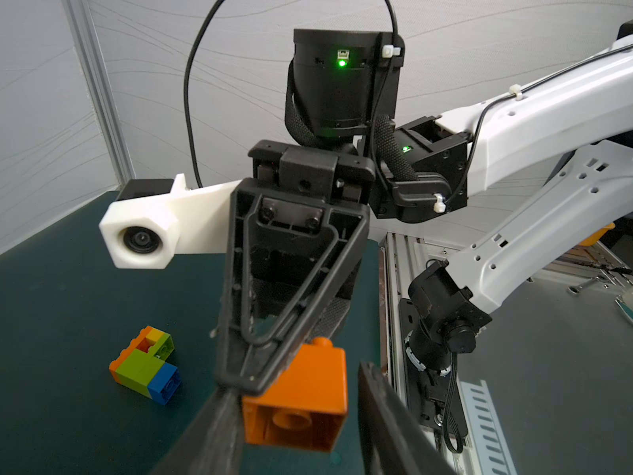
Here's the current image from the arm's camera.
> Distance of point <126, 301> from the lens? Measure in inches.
Maybe 16.8 inches.
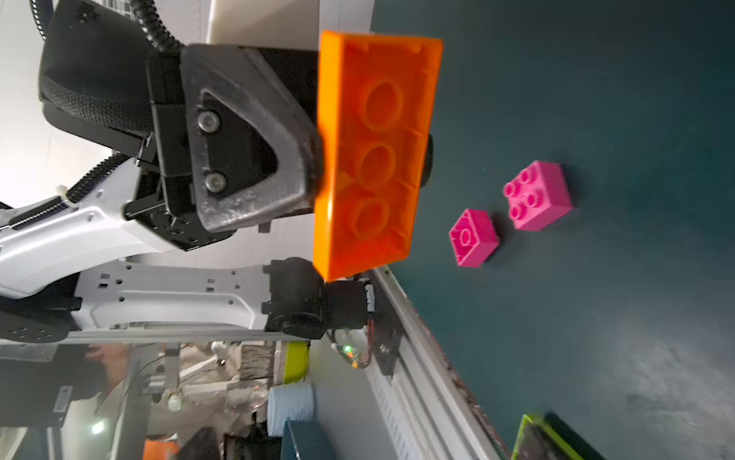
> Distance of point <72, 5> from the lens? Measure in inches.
Maybe 7.2 inches.
